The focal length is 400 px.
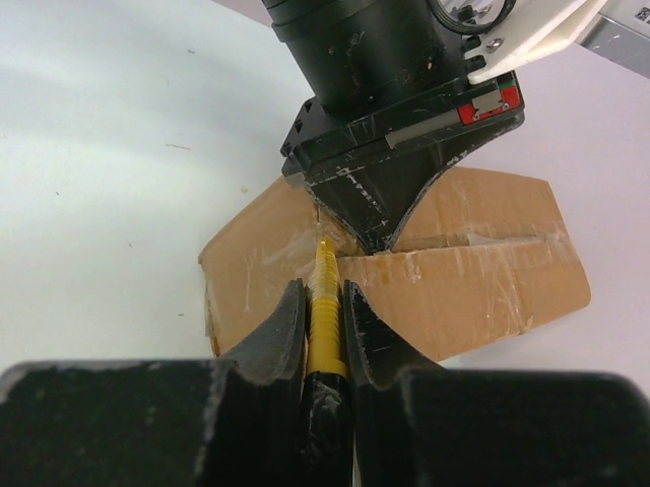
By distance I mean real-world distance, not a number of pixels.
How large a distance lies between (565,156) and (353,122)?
404 mm

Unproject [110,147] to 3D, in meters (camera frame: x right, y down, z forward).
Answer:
(-0.203, -0.094, 0.383)

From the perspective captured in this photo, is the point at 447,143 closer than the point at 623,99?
Yes

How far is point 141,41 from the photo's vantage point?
0.44 meters

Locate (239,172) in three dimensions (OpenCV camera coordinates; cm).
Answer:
(-9.4, -8.2, 45.3)

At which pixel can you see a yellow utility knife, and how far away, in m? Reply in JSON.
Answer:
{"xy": [325, 272], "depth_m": 0.142}

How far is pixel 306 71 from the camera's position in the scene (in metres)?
0.16

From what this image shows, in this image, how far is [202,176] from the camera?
1.400 ft

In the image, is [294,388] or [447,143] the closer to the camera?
[294,388]

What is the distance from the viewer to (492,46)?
0.440ft

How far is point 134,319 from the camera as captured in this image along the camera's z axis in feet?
1.12

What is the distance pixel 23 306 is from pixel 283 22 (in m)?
0.29

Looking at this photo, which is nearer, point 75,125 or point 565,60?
point 75,125

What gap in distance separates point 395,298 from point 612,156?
0.38m

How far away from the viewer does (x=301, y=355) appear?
0.09 m

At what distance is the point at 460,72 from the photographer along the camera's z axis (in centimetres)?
13.9

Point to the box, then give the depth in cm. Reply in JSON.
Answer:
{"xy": [477, 284], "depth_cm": 25.5}

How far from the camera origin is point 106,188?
0.37m

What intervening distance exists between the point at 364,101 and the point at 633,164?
16.57 inches
